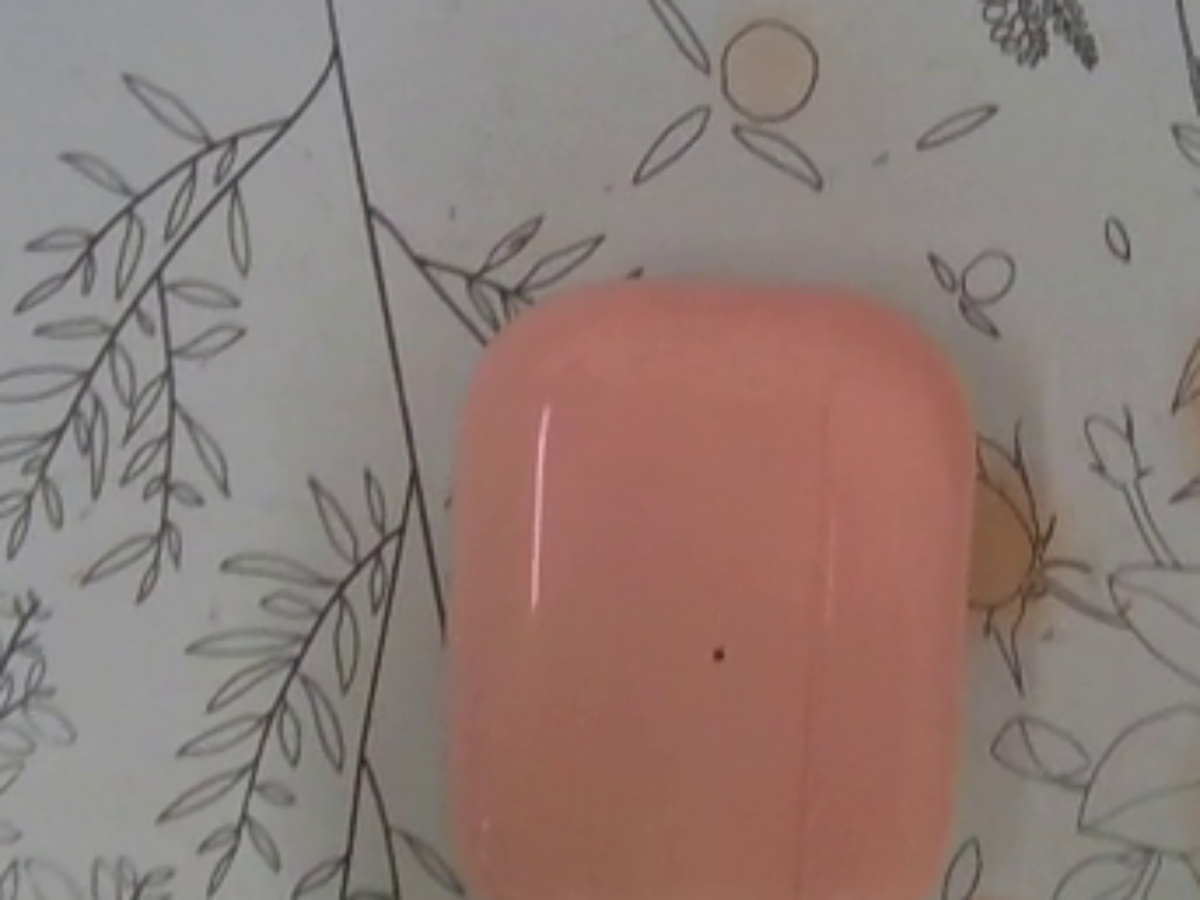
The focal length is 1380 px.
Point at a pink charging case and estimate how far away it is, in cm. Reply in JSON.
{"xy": [715, 625], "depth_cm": 11.2}
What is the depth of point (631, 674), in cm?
11.2
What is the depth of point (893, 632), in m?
0.115
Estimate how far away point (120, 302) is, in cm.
12.3
